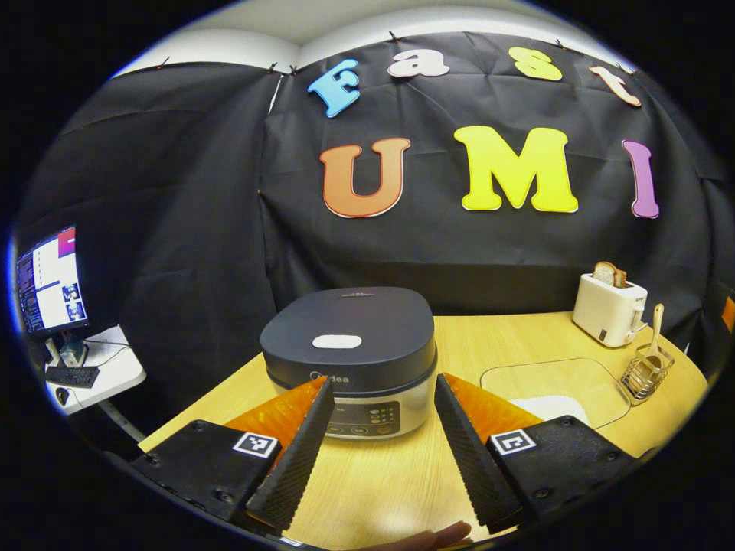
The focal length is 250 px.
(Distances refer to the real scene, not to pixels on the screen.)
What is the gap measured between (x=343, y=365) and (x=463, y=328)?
0.501 m

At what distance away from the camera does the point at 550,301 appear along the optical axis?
1.859ft

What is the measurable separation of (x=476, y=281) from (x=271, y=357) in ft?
1.916

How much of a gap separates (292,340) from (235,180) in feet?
2.713

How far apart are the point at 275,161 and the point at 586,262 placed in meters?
1.114

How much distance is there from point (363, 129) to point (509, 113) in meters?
0.476

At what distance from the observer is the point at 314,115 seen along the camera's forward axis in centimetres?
74.8

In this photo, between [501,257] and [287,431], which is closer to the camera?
[287,431]

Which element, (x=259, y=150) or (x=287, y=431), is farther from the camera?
(x=259, y=150)

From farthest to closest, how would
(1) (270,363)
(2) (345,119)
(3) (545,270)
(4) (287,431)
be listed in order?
(2) (345,119)
(3) (545,270)
(1) (270,363)
(4) (287,431)

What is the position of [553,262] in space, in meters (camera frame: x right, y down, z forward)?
(0.502, -0.041, 0.517)

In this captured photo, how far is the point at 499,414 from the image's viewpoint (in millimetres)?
81

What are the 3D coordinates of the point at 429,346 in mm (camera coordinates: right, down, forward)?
(61, 80, 225)

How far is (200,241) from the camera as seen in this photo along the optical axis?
69.1 cm

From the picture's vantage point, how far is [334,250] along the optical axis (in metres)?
0.756

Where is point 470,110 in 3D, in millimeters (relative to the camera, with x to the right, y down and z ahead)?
(284, -551, 503)

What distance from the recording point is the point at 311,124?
76.0cm

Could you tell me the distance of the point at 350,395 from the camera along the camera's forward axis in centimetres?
19.5

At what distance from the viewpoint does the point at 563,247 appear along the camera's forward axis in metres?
0.490

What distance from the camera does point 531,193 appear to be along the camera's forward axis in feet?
1.624

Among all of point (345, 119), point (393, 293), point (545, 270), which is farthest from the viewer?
point (345, 119)

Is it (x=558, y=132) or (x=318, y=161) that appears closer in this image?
(x=558, y=132)

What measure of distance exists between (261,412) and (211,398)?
40.0 cm
